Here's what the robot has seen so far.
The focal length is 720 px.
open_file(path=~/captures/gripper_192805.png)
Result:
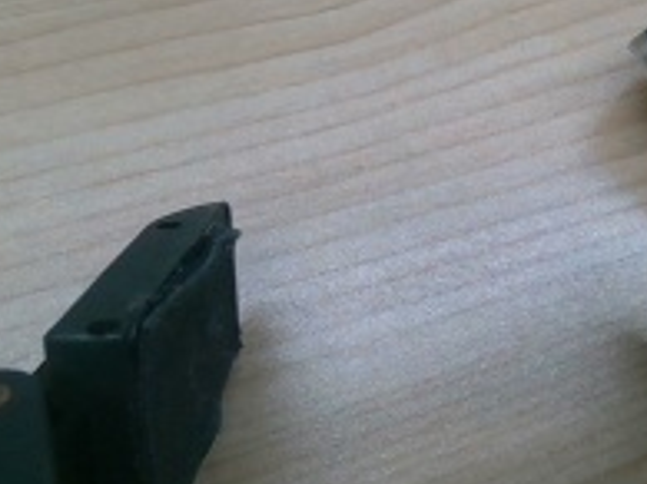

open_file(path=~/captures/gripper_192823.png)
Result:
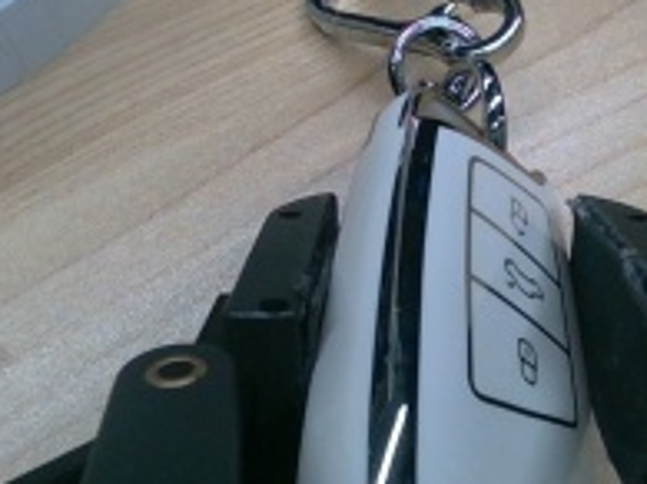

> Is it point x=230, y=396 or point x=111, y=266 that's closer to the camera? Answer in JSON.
{"answer": "point x=230, y=396"}
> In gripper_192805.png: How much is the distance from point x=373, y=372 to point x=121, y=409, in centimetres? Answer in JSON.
{"answer_cm": 4.6}
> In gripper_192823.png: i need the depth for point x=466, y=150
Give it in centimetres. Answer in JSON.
{"answer_cm": 9.1}
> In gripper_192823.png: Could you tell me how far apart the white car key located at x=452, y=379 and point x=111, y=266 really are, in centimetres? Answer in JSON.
{"answer_cm": 6.3}
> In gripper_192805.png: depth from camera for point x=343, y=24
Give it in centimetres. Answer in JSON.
{"answer_cm": 13.7}
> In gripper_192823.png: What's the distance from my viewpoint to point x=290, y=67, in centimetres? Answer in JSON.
{"answer_cm": 13.3}
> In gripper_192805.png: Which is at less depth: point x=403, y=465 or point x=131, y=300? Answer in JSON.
{"answer": "point x=131, y=300"}
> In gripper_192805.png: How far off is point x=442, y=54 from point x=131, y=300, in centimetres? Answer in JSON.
{"answer_cm": 8.4}
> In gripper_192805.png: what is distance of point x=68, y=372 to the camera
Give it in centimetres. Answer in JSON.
{"answer_cm": 6.6}
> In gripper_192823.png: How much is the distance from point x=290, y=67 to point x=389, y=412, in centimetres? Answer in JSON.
{"answer_cm": 8.0}
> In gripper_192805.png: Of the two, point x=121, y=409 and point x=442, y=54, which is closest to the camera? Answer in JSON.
{"answer": "point x=121, y=409"}
